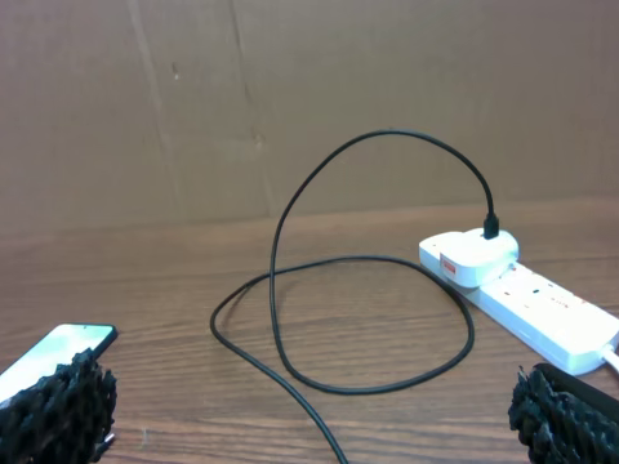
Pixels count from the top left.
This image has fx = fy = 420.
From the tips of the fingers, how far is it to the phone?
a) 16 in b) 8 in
a
